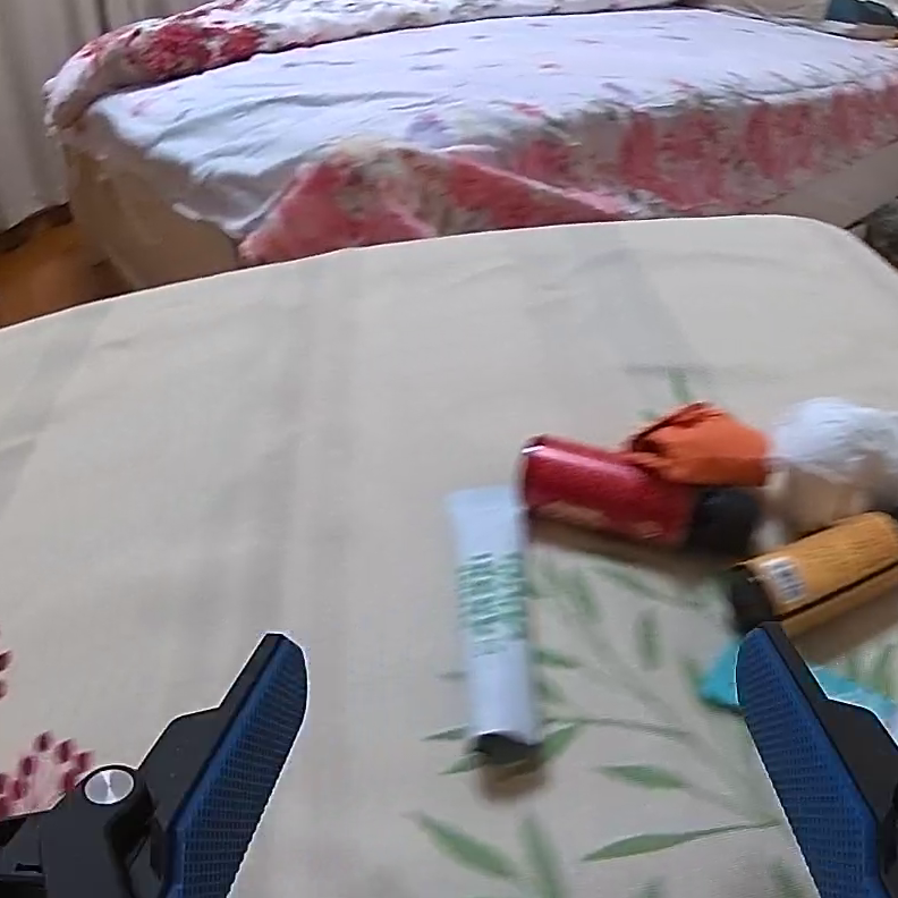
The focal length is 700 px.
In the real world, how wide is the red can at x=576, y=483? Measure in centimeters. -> approx. 2.0 centimeters
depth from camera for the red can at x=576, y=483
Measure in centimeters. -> approx. 19.9 centimeters
